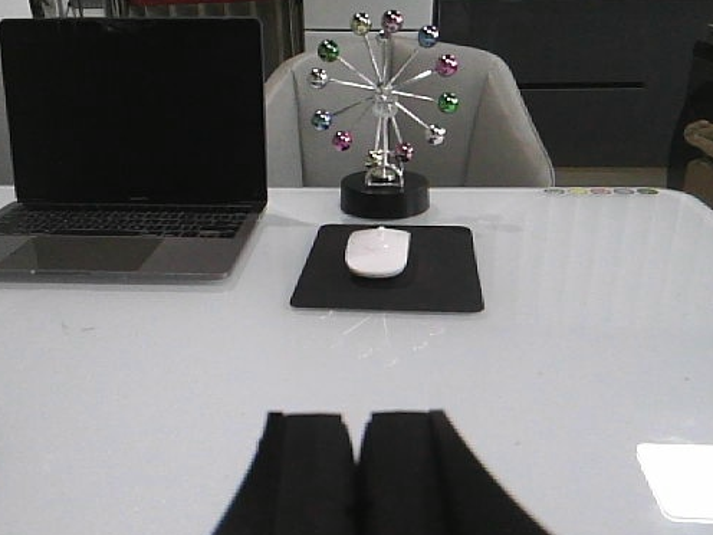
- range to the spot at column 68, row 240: 0.71 m
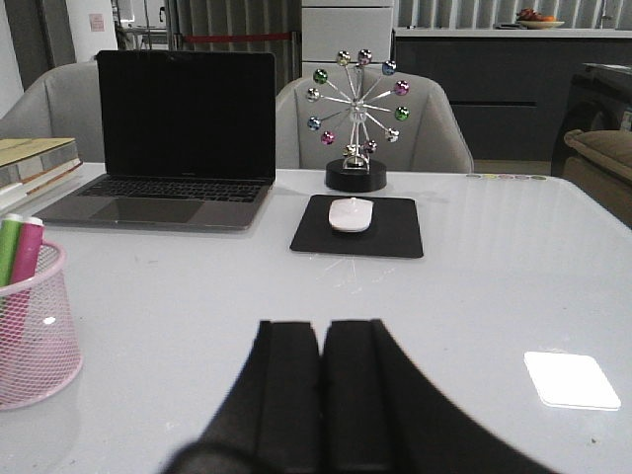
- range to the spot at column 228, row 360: 0.41 m
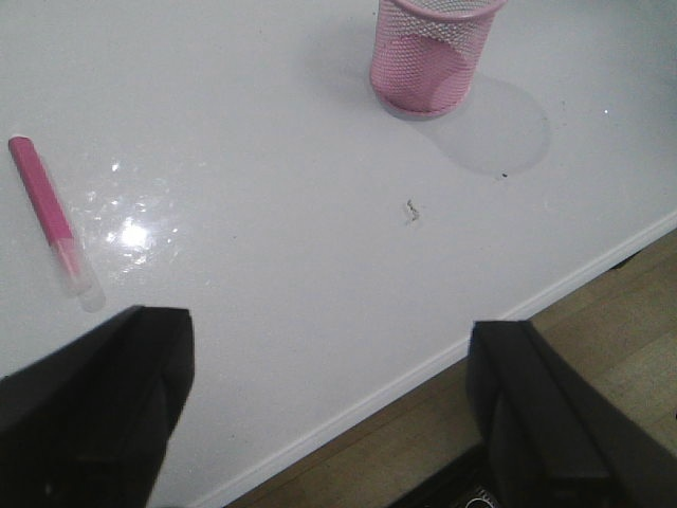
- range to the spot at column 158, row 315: 0.10 m
